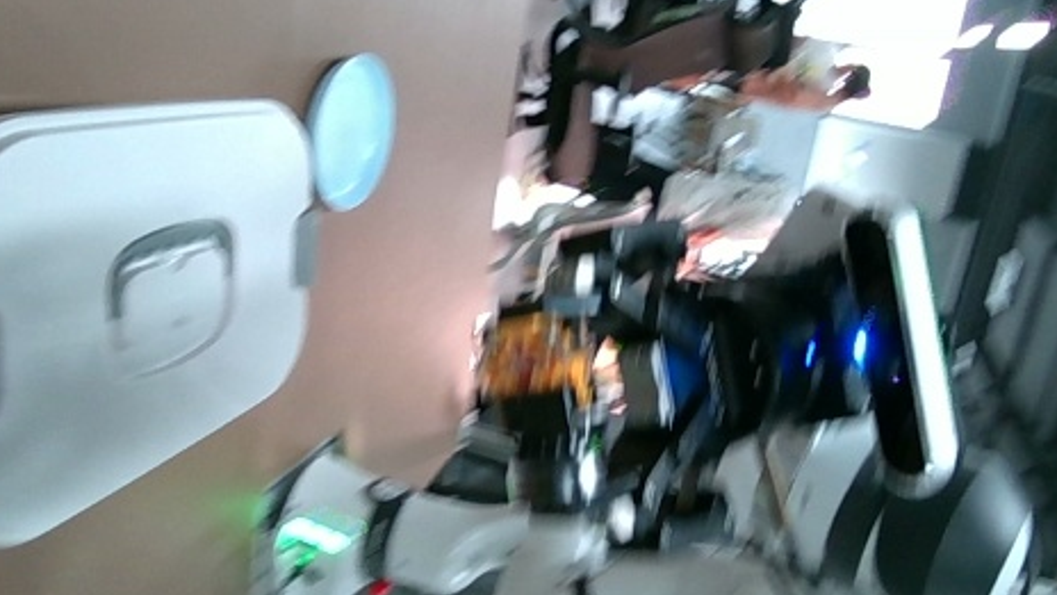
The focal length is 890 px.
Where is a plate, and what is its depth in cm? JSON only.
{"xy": [356, 103], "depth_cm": 104.9}
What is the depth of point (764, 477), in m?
0.388
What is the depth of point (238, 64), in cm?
83.4
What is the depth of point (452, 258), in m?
1.518
